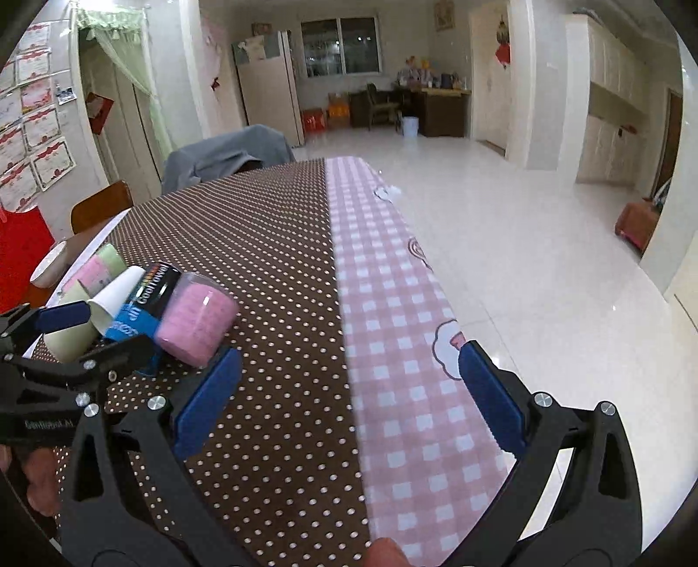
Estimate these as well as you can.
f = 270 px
[request] I need to know: is the point at (370, 380) over 0.3 m from the camera? True or false?
[reply] false
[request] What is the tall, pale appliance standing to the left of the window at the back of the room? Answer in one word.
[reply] Refrigerator
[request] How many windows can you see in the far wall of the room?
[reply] One window
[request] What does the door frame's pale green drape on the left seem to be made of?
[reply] Thin fabric
